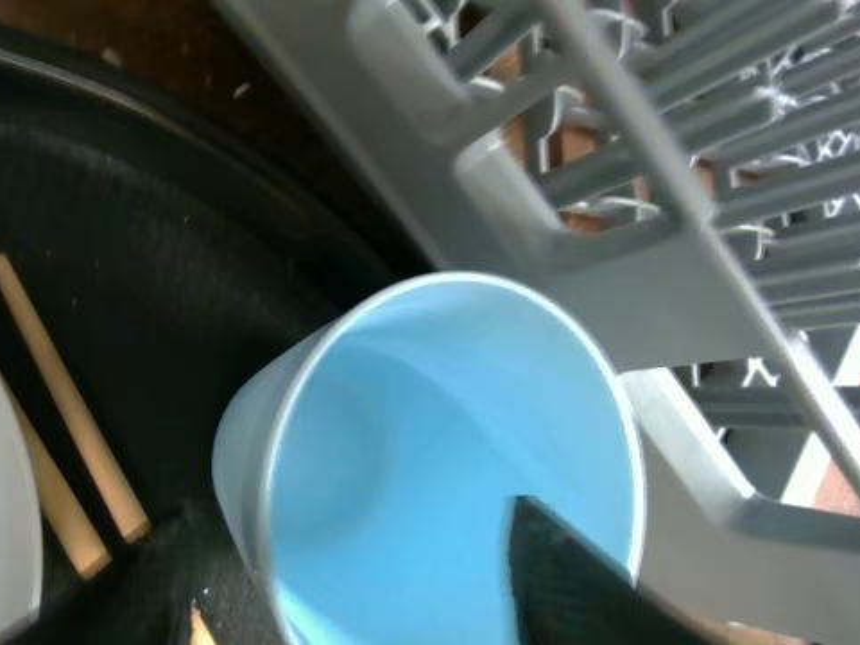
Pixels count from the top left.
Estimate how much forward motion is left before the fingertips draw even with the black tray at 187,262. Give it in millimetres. 85 millimetres
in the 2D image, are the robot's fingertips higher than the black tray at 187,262 no
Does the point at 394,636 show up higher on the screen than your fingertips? no
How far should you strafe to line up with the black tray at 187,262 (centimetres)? left: 4.8 centimetres
